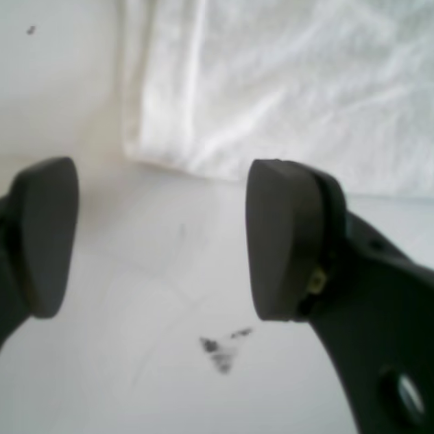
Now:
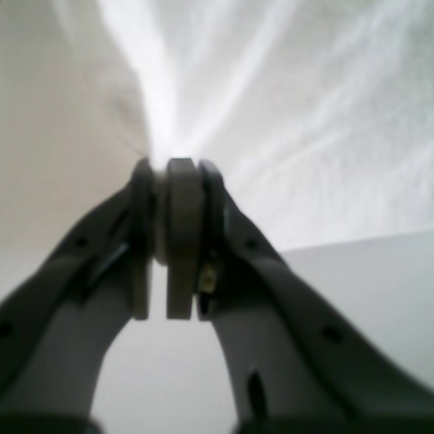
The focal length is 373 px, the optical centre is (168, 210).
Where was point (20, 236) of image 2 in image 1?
hidden
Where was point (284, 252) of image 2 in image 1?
hidden
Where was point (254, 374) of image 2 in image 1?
on the gripper
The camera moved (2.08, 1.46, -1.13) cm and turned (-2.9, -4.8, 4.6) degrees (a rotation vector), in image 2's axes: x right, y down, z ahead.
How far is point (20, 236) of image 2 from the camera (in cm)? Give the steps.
Match in image 1: hidden, so can't triangulate
Estimated depth ≈ 13.6 cm
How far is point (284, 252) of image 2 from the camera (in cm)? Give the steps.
Match in image 1: hidden, so can't triangulate
Estimated depth ≈ 14.3 cm
